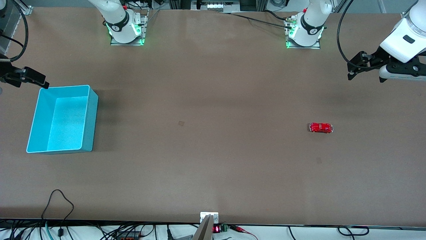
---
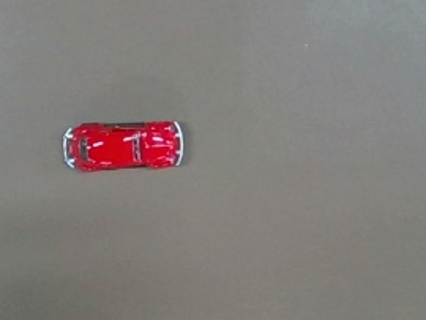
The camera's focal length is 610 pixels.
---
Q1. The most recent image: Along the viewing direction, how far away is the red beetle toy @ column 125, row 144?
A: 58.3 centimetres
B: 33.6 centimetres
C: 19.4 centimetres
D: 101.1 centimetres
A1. A: 58.3 centimetres

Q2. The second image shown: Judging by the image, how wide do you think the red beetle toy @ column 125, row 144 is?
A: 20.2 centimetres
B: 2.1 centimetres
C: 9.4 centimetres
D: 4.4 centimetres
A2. D: 4.4 centimetres

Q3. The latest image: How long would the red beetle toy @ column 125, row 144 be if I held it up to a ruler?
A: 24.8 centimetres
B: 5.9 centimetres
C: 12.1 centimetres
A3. C: 12.1 centimetres

